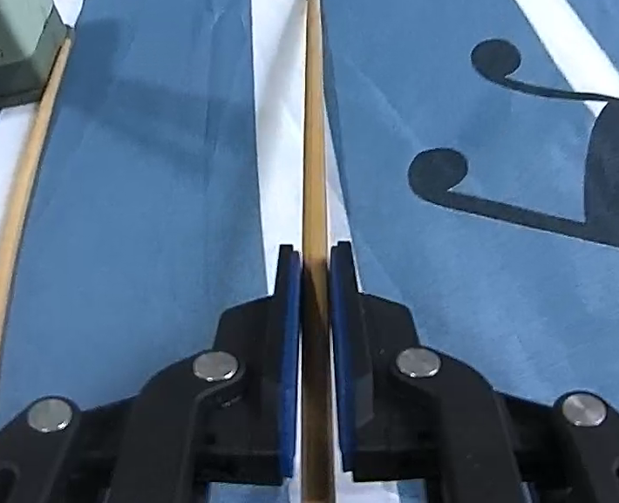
**Less than 6in between the lens and point (200,436)? True or false?**
True.

**Give me the range from the camera to point (59,90).**
~9.0in.

**Ranking point (608,95) and point (506,22) by distance from the camera, which comes out farther?**
Point (506,22).

**Distance of point (498,135) relative to point (200,436)?**
~6.3in.

**How far does point (179,170) lie from the point of view of this shot?**
~7.7in.

**how far point (608,95) from point (59,90)**
~9.7in.

